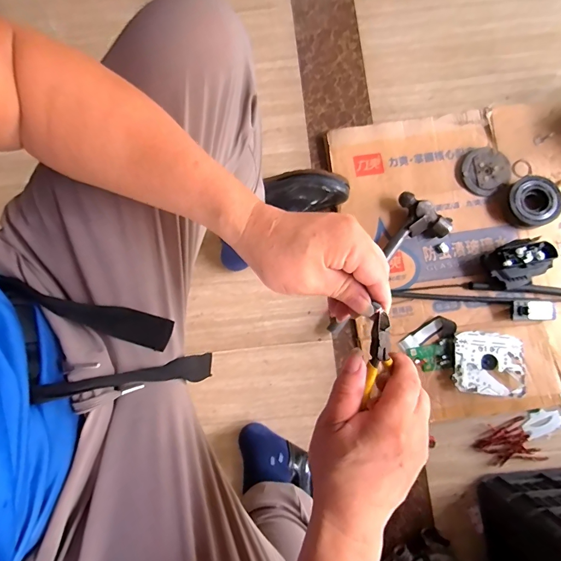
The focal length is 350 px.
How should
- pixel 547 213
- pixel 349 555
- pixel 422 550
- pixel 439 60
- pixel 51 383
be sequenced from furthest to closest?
pixel 439 60 → pixel 547 213 → pixel 422 550 → pixel 51 383 → pixel 349 555

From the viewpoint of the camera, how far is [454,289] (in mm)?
721

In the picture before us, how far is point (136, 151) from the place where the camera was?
26.5 cm

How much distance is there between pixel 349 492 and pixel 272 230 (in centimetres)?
19.0

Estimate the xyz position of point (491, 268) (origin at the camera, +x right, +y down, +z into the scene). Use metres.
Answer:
(0.410, -0.024, 0.685)

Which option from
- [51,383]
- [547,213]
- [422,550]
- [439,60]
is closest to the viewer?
[51,383]

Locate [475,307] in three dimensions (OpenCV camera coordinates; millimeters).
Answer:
(395, 54, 711)

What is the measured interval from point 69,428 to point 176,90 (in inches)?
12.67

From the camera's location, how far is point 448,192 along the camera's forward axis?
2.484 feet

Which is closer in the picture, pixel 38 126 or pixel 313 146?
pixel 38 126

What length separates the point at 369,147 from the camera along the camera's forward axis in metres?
0.778

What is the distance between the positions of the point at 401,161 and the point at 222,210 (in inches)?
24.92

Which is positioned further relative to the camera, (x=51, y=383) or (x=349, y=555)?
(x=51, y=383)

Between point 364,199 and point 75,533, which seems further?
point 364,199

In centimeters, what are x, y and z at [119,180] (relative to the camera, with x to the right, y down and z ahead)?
(-12.9, -8.0, 28.3)

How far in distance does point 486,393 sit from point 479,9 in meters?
0.897

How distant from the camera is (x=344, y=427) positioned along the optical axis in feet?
0.832

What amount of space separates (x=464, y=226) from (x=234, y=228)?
652mm

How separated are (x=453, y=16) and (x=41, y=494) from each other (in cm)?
117.2

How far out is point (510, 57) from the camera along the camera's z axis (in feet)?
2.717

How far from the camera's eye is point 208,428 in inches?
28.19

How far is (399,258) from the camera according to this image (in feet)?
2.445

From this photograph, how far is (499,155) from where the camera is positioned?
75.5 centimetres
